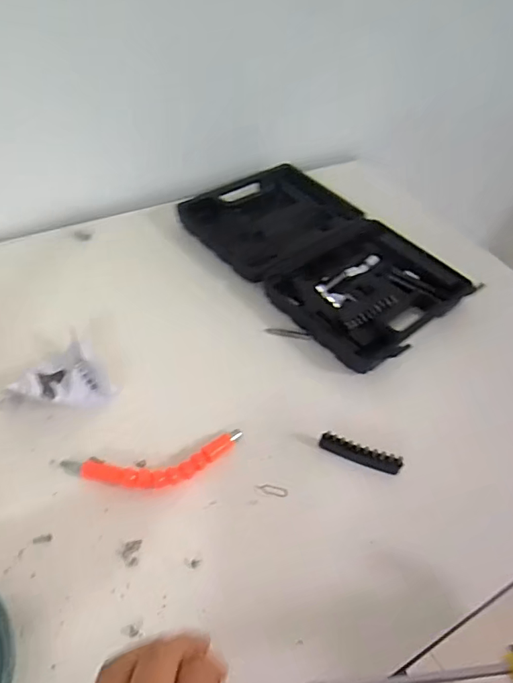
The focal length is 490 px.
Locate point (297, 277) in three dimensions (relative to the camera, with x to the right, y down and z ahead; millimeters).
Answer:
(50, -78, 600)

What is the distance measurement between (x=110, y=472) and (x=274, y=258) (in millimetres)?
321

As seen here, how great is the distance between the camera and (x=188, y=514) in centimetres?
41.3

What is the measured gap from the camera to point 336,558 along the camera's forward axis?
401 millimetres

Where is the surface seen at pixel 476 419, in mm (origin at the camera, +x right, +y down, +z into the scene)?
(362, 129, 813)

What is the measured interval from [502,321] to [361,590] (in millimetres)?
470

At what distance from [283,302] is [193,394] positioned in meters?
0.15

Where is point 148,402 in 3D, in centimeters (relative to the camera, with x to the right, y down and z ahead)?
(-10.6, 6.0, 48.5)

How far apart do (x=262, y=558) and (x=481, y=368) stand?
52.7 centimetres

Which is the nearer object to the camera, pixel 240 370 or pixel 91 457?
pixel 91 457

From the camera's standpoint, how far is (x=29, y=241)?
0.61 m

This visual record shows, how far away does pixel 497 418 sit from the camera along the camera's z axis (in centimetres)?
77.7

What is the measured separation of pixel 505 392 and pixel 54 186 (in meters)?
0.95

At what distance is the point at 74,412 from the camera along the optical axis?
46.6 centimetres

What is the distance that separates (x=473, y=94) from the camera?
40.23 inches

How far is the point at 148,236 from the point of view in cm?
63.2

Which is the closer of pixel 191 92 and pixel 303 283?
pixel 303 283

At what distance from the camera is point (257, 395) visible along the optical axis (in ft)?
1.63

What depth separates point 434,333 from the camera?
0.83 meters

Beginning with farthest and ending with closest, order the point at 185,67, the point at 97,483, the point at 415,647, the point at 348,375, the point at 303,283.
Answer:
1. the point at 185,67
2. the point at 303,283
3. the point at 348,375
4. the point at 97,483
5. the point at 415,647

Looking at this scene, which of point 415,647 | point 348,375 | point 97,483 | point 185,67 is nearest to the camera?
point 415,647

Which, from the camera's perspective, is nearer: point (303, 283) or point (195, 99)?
point (303, 283)

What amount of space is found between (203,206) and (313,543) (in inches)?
17.33
